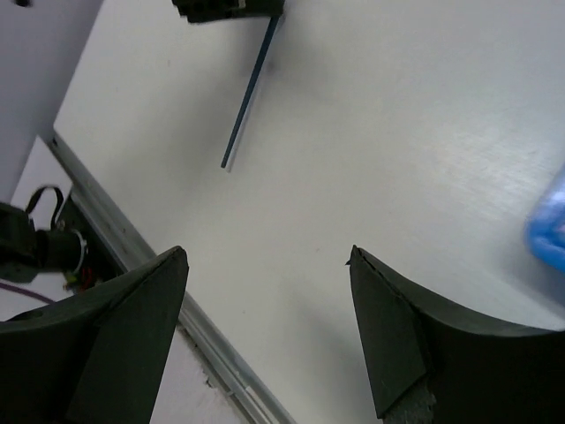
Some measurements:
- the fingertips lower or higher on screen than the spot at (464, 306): higher
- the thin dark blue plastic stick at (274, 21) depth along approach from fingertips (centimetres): 31.1
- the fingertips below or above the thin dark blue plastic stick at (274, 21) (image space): below
